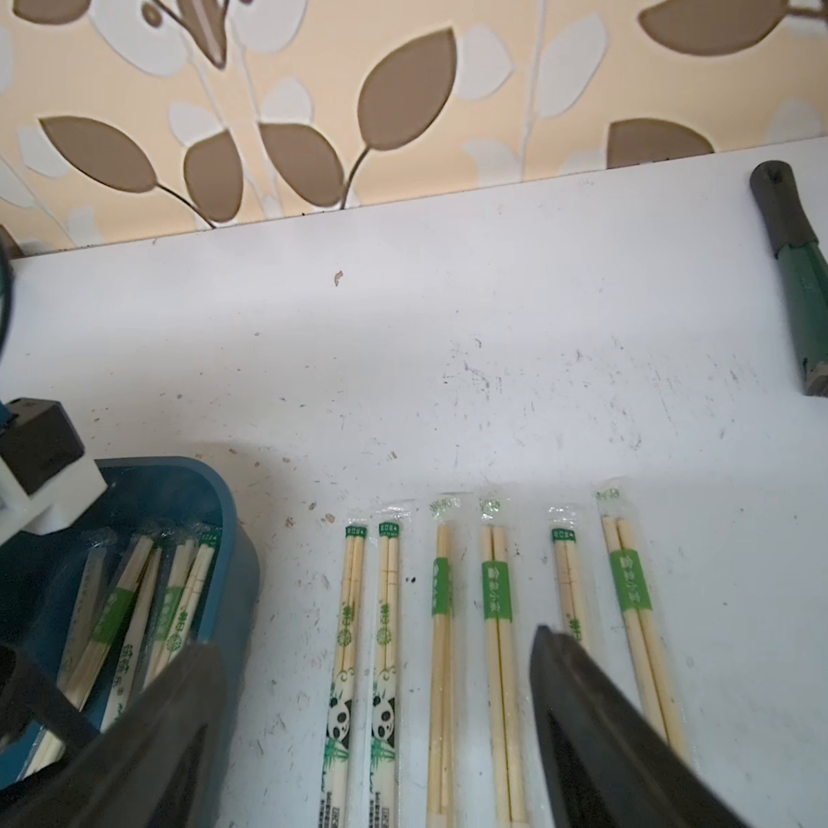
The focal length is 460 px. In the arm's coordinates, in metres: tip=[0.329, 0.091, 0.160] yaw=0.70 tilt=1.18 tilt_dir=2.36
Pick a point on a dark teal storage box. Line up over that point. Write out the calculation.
Dark teal storage box: pixel (158, 484)
Spot straight below the gripper: (439, 755)
Error right in the picture ≈ -0.143 m
Error up in the picture ≈ 0.114 m
Picture right, in the arm's axes = (cos(yaw), sin(yaw)) = (cos(0.70), sin(0.70)) = (0.765, 0.644)
Picture up, in the arm's axes = (-sin(yaw), cos(yaw)) = (-0.644, 0.765)
Move = error right × picture right + error up × picture up = -0.143 × (0.765, 0.644) + 0.114 × (-0.644, 0.765) = (-0.183, -0.005) m
Target = tip + move = (0.329, 0.091) + (-0.183, -0.005) = (0.146, 0.086) m
Distance to move = √((-0.183)² + (-0.005)²) = 0.183 m
Lined up before moving (within 0.02 m)? 0.183 ≥ 0.02, so no
